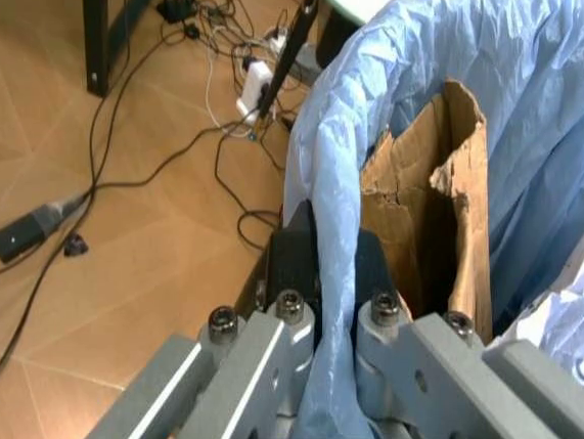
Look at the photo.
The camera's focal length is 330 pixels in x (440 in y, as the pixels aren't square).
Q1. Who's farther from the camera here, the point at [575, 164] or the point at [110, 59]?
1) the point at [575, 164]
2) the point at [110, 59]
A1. 2) the point at [110, 59]

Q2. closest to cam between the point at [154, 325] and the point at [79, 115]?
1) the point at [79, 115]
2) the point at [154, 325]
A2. 2) the point at [154, 325]

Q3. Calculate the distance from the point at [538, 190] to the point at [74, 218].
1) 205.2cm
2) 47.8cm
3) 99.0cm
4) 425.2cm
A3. 3) 99.0cm

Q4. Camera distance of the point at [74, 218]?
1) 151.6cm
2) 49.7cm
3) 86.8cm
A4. 3) 86.8cm

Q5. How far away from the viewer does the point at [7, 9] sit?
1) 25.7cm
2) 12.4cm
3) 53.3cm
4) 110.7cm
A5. 4) 110.7cm

